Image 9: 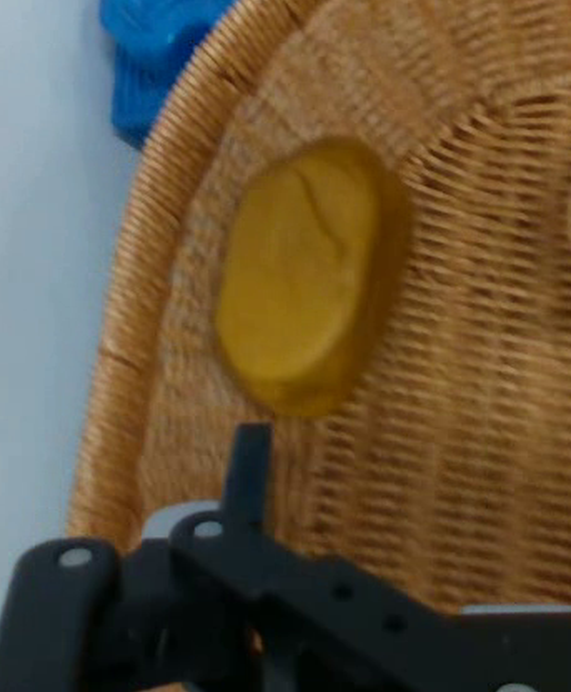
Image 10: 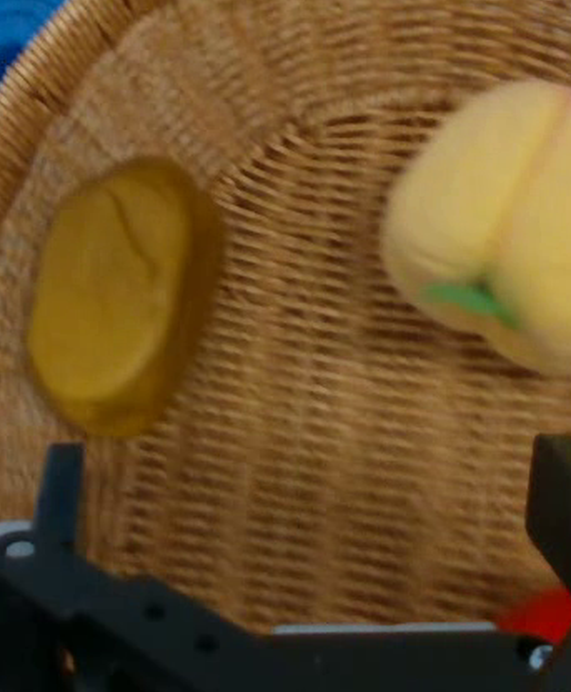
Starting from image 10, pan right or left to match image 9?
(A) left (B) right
A

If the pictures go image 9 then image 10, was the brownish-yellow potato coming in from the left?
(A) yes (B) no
B

